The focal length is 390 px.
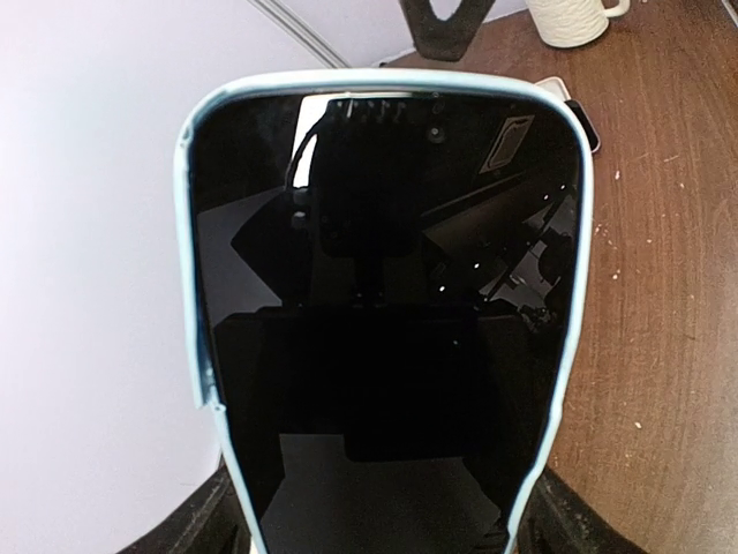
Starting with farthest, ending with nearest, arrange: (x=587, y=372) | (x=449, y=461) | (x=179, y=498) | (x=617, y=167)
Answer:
(x=179, y=498) → (x=617, y=167) → (x=587, y=372) → (x=449, y=461)

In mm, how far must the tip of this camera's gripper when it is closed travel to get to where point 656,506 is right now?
241

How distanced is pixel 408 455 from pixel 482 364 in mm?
25

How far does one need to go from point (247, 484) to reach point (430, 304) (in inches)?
2.27

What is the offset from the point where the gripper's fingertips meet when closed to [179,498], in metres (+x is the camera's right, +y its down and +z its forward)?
(-0.330, 0.290, 0.426)

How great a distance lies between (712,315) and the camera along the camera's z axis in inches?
8.53

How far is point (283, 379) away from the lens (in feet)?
0.234

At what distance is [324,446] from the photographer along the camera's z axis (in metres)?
0.076

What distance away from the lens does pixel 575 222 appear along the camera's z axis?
0.211 feet

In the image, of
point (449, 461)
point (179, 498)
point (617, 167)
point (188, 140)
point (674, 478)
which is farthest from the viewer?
point (179, 498)

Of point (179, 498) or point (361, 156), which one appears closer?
point (361, 156)

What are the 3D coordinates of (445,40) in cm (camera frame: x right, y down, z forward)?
(2.2, -8.2, 10.9)

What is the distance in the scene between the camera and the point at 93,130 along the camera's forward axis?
1.438 ft

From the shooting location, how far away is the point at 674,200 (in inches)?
10.37

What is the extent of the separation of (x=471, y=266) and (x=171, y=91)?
664mm

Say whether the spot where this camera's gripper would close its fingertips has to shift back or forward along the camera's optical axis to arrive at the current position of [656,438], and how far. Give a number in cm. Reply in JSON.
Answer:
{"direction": "forward", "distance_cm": 12.3}

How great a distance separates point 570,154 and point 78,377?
60.6cm

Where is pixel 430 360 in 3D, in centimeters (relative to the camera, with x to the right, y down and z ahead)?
(1.0, 1.3, 7.2)

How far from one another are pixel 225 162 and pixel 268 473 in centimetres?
6.5

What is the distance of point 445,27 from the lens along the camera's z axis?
10.8cm

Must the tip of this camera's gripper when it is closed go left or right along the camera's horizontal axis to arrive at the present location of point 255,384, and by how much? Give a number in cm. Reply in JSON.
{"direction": "left", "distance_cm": 2.5}

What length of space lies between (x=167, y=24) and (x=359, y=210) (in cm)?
72.5

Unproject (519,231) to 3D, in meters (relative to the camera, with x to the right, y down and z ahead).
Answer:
(0.025, -0.010, 0.065)

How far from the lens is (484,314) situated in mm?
70

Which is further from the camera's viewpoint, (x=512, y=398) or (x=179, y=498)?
(x=179, y=498)

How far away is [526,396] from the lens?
0.074m
